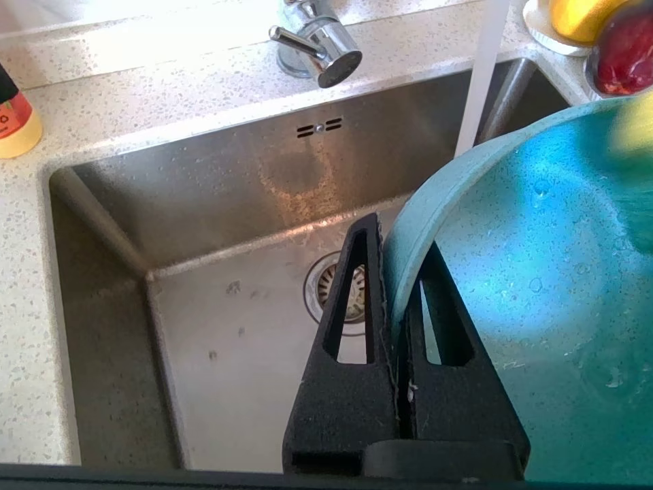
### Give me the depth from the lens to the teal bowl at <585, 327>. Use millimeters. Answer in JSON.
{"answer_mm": 155}

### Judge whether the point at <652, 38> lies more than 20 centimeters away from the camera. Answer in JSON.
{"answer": true}

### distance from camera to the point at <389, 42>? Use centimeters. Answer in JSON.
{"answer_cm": 47.9}

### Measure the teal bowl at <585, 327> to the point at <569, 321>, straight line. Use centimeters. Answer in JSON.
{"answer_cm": 0.6}

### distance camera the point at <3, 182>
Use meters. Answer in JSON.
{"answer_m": 0.375}

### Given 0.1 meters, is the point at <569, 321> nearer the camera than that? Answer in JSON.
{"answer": false}

